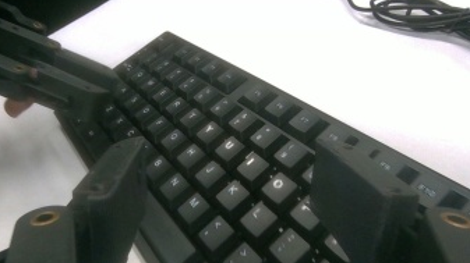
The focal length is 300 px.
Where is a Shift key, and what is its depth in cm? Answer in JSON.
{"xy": [179, 256], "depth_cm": 14.4}
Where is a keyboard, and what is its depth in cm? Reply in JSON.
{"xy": [237, 245], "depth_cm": 14.1}
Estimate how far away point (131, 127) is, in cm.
21.1
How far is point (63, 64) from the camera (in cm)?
19.4
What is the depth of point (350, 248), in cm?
7.9
